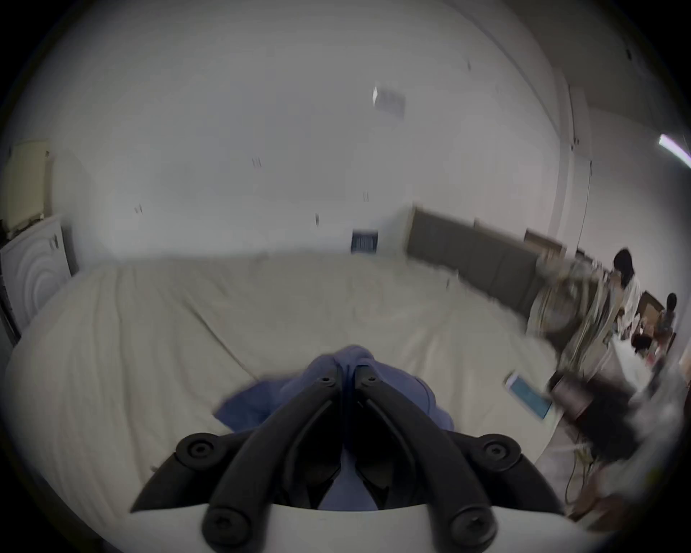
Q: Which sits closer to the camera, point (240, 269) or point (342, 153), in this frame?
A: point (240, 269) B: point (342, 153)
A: A
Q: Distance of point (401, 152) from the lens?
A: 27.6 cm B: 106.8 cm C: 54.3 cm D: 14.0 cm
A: B
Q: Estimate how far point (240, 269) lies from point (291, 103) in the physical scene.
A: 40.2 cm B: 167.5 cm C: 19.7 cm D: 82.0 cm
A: D
